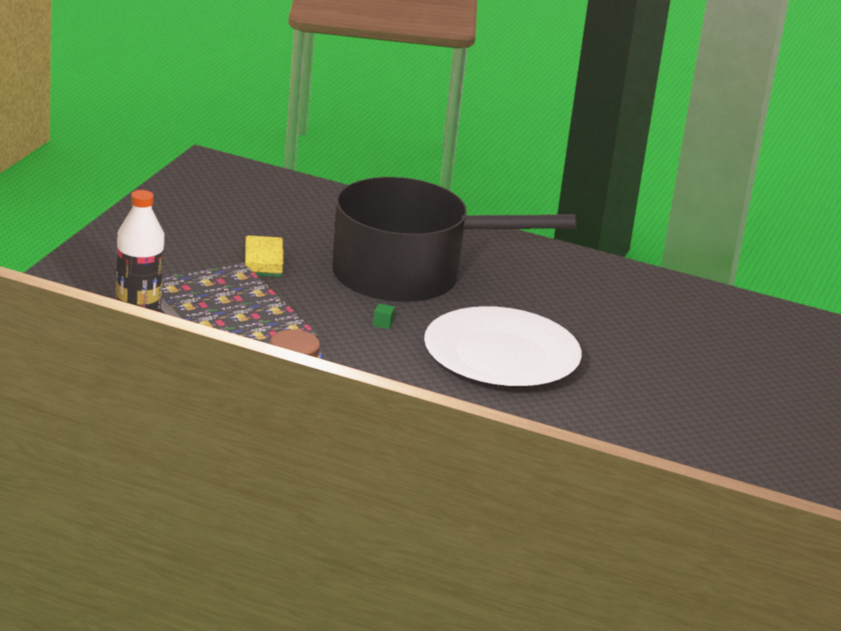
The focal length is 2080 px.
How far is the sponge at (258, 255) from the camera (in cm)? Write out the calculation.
True size ≈ 5.5 cm
Edge pixels: (246, 255), (282, 257)
Size in the image = √((282 − 246)² + (257 − 255)²) = 36 px
Depth = focal length × true size / size in the image = 2080 × 5.5 / 36 = 317.8 cm
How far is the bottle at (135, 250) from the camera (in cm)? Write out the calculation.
True size ≈ 6.3 cm
Edge pixels: (117, 250), (163, 252)
Size in the image = √((163 − 117)² + (252 − 250)²) = 46 px
Depth = focal length × true size / size in the image = 2080 × 6.3 / 46 = 284.9 cm
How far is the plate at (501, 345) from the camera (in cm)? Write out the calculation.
True size ≈ 22.6 cm
Edge pixels: (425, 336), (580, 355)
Size in the image = √((580 − 425)² + (355 − 336)²) = 156 px
Depth = focal length × true size / size in the image = 2080 × 22.6 / 156 = 301.3 cm
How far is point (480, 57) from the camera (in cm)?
600.1
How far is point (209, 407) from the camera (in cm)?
244.4
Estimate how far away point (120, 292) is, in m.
2.966
